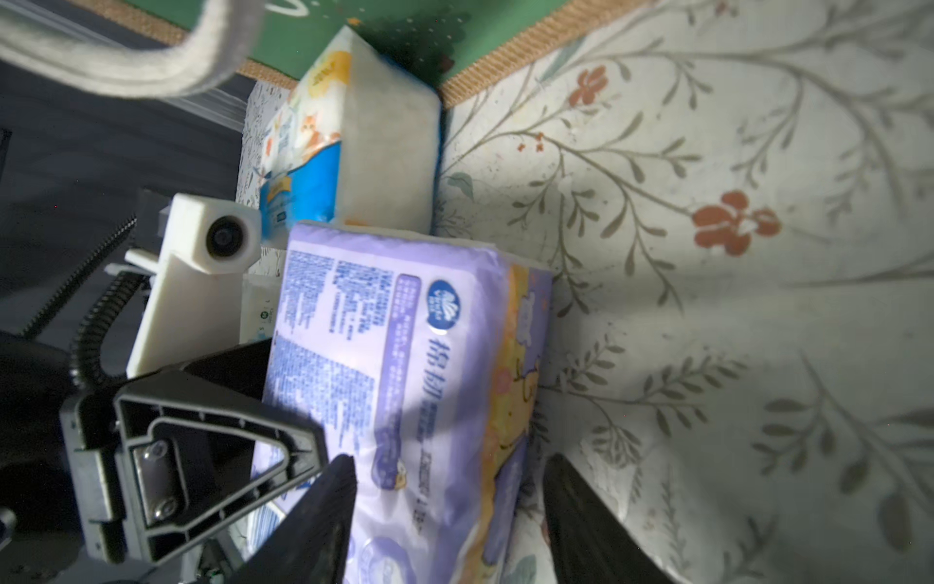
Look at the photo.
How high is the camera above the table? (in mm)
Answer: 123
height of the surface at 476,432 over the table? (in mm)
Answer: 47
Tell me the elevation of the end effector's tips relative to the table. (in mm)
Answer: 49
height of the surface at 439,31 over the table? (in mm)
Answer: 30
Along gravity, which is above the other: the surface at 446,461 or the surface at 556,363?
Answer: surface at 446,461
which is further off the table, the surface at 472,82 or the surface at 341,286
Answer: surface at 341,286
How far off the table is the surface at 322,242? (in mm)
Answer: 73
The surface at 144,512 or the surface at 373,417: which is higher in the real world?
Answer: surface at 144,512
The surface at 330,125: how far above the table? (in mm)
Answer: 66
